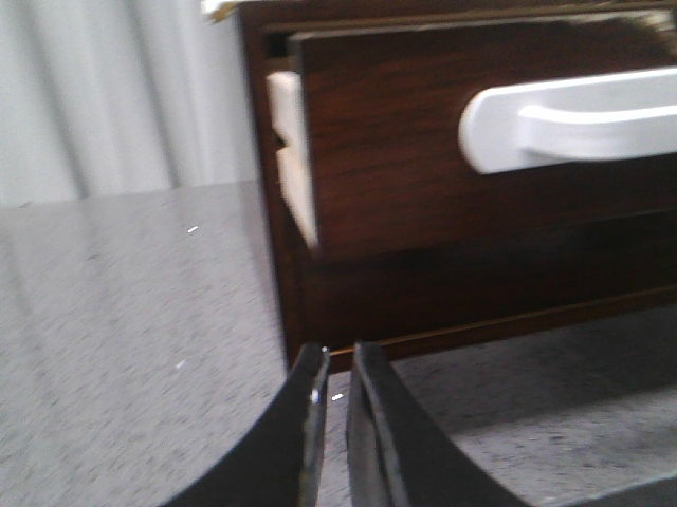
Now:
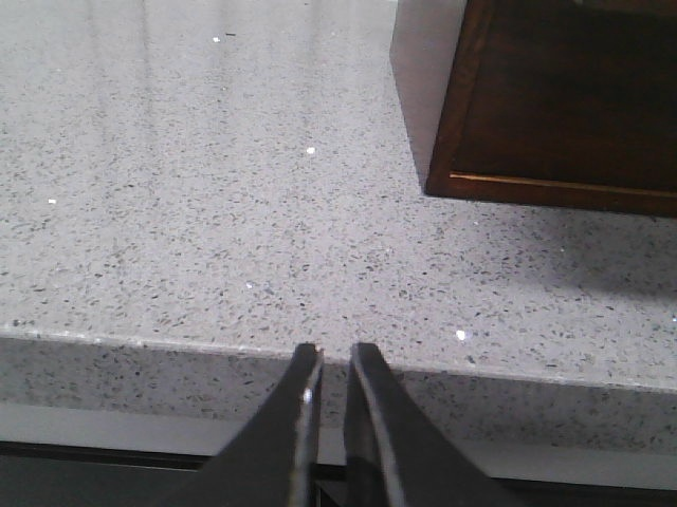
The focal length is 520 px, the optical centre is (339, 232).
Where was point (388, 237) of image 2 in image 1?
hidden
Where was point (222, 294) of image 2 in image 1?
out of view
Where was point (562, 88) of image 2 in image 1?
[366, 271]
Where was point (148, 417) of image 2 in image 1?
out of view
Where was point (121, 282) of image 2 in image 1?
out of view
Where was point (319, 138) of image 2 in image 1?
[188, 348]
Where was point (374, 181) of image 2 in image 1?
[243, 379]
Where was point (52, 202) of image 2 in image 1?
out of view
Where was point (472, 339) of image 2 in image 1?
out of view
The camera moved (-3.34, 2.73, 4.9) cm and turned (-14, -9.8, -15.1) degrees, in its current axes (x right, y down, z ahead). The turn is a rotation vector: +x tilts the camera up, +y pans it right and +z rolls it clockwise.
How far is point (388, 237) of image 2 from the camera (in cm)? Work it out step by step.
Match in image 1: hidden, so can't triangulate
Depth ≈ 24.2 cm
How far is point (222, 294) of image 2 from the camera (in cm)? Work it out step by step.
Match in image 1: out of view, so can't triangulate
Depth ≈ 20.1 cm
